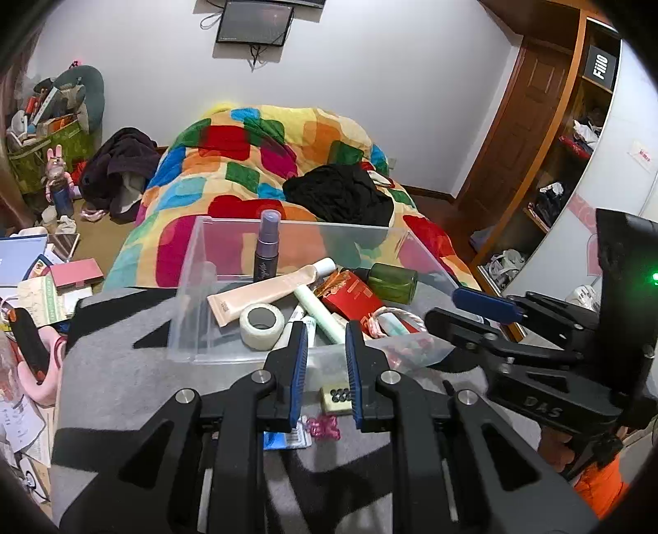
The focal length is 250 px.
is the tape roll @ x=261, y=321 over 7 centimetres wide
True or false? false
Find the depth of the tape roll @ x=261, y=321. 21.3 centimetres
